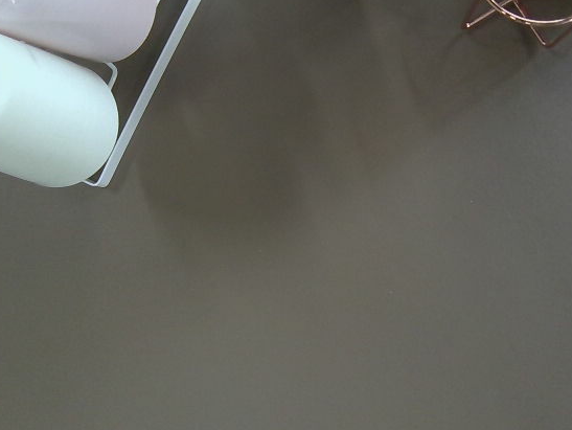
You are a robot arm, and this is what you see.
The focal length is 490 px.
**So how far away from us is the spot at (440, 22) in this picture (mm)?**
348

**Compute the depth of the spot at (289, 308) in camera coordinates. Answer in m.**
0.357

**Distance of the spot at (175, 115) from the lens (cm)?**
37.1

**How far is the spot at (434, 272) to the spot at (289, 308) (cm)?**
10.8

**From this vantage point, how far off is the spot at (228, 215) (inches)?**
14.3

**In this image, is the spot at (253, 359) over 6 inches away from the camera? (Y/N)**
Y.

